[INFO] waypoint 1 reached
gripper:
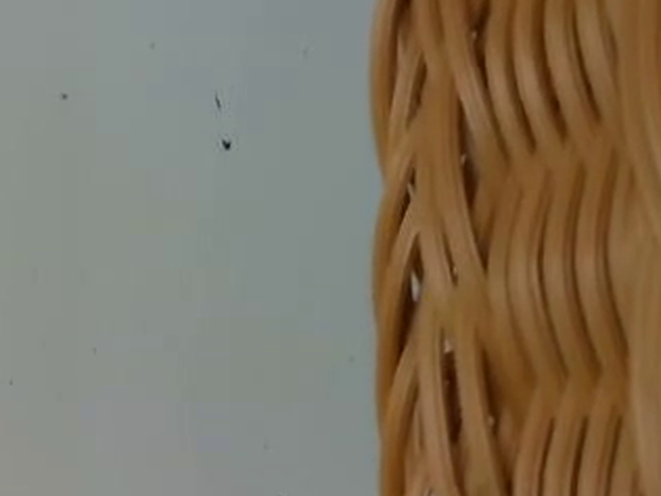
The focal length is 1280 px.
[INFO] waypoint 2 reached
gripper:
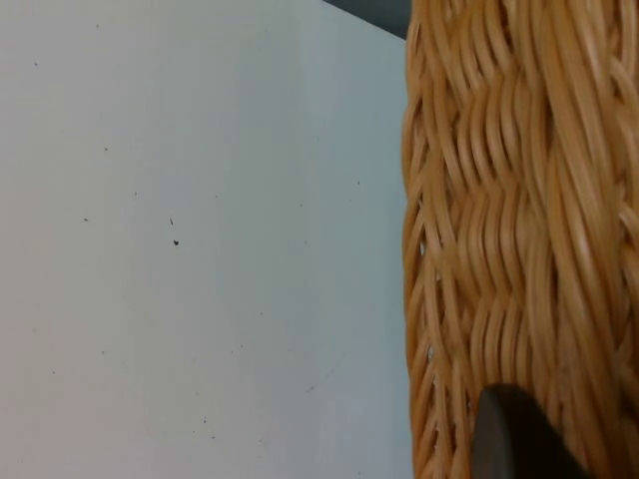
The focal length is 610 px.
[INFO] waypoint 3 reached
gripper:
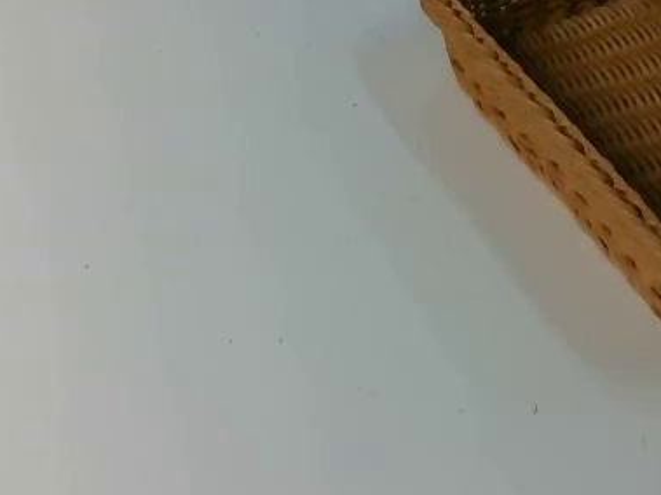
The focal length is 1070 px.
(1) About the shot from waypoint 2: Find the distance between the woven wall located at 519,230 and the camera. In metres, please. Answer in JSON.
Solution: {"estimate_m": 0.113}
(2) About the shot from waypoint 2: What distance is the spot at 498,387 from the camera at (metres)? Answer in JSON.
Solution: {"estimate_m": 0.113}
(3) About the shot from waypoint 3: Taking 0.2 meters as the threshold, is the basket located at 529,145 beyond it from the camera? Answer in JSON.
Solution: {"estimate": true}
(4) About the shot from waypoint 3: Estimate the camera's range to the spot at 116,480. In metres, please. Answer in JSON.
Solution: {"estimate_m": 0.426}
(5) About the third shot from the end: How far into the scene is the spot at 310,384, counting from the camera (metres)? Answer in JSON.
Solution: {"estimate_m": 0.319}
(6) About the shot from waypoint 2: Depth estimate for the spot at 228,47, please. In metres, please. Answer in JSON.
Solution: {"estimate_m": 0.353}
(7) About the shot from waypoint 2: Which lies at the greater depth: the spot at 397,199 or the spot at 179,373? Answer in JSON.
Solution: {"estimate": "spot at 397,199"}
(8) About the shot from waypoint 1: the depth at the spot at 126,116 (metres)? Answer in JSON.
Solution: {"estimate_m": 0.301}
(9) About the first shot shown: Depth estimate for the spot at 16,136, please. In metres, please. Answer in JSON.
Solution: {"estimate_m": 0.283}
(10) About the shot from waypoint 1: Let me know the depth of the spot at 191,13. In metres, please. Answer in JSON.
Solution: {"estimate_m": 0.317}
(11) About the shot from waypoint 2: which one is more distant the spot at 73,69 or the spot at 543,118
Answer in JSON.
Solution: {"estimate": "spot at 73,69"}
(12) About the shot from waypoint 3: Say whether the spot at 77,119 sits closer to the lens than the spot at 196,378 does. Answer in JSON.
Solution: {"estimate": false}
